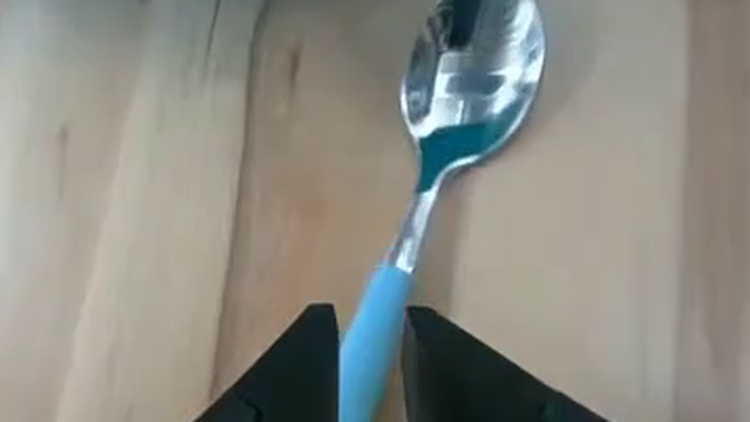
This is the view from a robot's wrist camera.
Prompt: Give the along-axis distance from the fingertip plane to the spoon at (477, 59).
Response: 5.3 cm.

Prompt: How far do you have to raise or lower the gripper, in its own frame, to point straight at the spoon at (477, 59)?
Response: Up: 3.7 cm.

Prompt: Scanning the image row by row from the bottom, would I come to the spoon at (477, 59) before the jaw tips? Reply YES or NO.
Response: NO.

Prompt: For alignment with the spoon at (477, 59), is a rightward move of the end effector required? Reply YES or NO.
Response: YES.

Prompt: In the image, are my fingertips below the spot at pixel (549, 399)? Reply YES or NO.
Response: NO.

